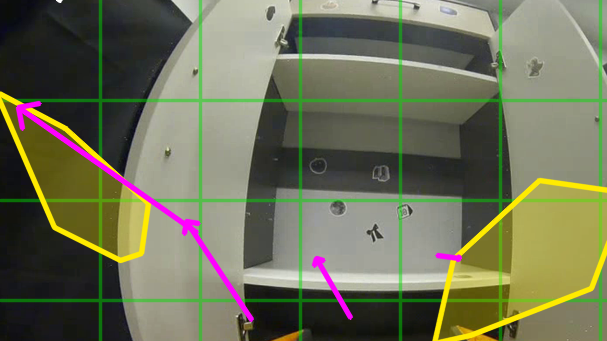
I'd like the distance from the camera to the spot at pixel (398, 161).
About 66.8 centimeters.
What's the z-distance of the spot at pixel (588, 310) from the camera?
The depth is 15.4 centimeters.
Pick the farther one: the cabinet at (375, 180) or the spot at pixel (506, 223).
Farther: the cabinet at (375, 180)
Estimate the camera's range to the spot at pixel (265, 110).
Looks like 53.4 centimeters.
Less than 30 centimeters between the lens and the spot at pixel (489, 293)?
No.
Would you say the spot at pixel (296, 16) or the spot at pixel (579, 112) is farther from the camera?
The spot at pixel (296, 16) is the farther one.
